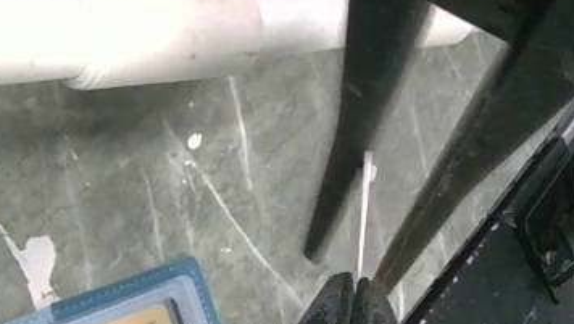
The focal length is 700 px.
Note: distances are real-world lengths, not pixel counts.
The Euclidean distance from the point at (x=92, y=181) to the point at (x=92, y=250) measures 2.5 centimeters.
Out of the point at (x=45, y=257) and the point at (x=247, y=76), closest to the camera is the point at (x=45, y=257).
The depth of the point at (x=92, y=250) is 25.5 centimeters.
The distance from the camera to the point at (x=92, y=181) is 26.2 centimeters.
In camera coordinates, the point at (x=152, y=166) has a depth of 27.9 centimeters.
